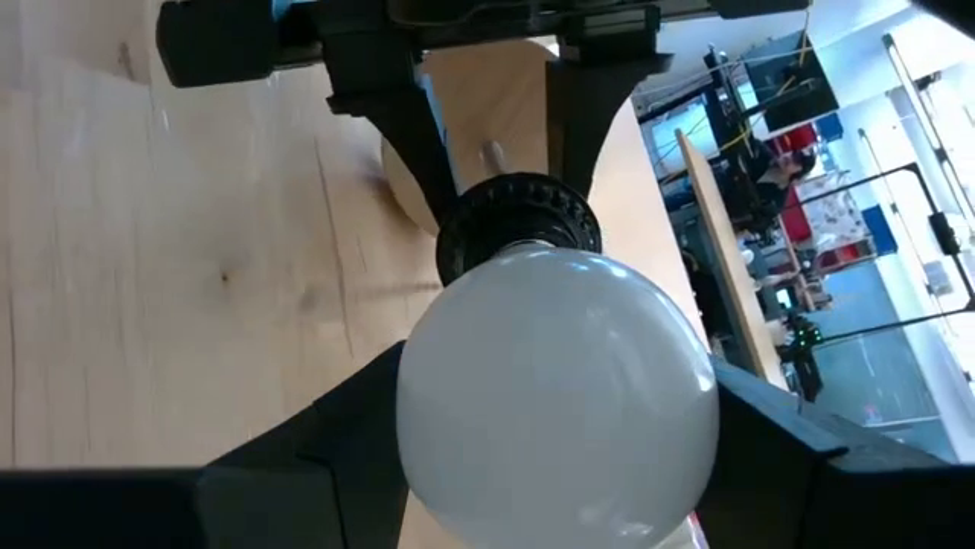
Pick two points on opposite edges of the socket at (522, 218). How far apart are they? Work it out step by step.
True size ≈ 5.1 cm
Edges: (437, 237), (586, 204)
Size in pixels = √((586 − 437)² + (237 − 204)²) = 153 px
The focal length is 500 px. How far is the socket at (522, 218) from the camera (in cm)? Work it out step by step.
Distance from the camera = focal length × true size ÷ size in pixels = 500 × 5.1 ÷ 153 = 16.7 cm
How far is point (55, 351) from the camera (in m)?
0.170
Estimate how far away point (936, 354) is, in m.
3.328
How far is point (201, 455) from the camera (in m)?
0.197
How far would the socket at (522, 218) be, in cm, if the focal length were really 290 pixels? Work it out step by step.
Distance from the camera = focal length × true size ÷ size in pixels = 290 × 5.1 ÷ 153 = 9.7 cm
